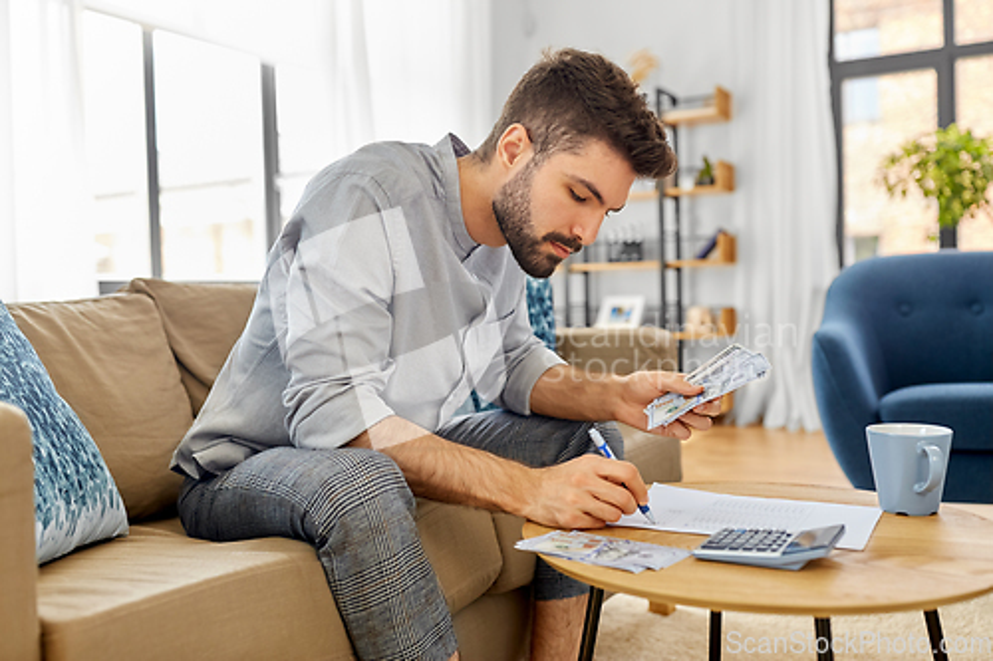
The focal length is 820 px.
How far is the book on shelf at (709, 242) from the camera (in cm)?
436.7
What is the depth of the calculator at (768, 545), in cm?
79.8
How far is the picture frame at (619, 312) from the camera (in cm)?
469.9
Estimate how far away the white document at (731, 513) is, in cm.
97.6
